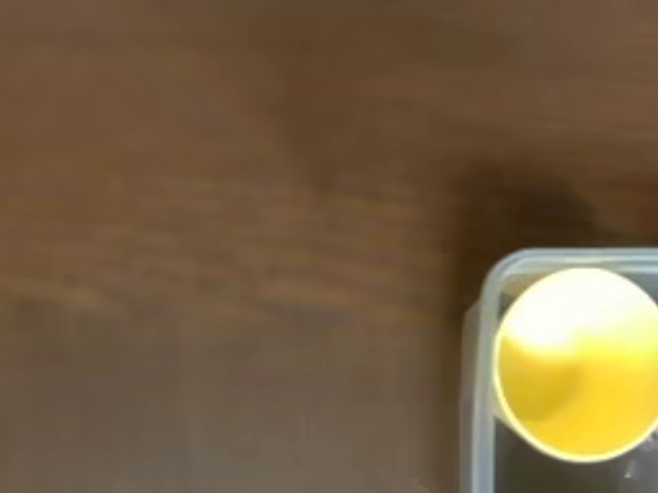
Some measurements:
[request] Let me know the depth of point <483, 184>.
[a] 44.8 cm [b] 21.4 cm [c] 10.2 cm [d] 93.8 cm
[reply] [a]
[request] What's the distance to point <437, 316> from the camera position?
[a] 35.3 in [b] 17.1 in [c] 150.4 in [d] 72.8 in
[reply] [b]
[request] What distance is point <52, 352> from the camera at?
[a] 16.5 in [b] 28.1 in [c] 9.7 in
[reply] [a]
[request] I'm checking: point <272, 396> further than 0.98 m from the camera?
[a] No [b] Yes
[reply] [a]
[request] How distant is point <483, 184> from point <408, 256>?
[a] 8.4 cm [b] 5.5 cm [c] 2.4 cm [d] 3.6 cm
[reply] [b]
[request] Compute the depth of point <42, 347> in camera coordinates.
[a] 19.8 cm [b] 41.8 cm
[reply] [b]
